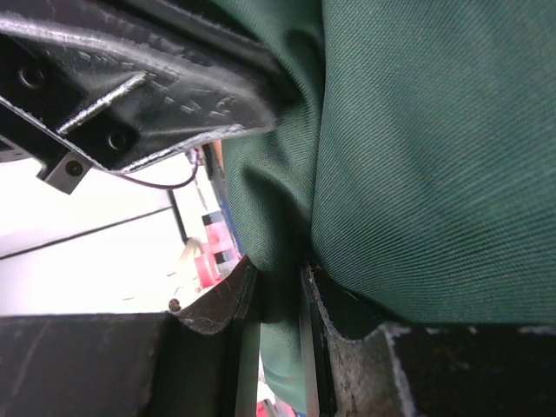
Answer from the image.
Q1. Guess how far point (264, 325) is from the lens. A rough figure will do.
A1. About 13 cm

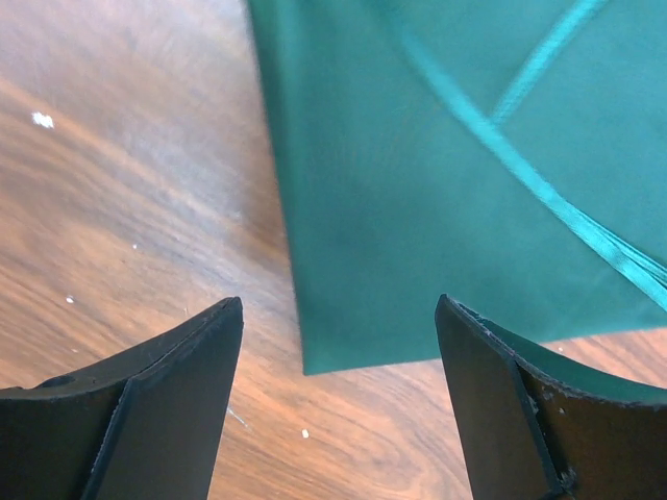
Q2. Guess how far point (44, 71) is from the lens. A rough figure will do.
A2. About 17 cm

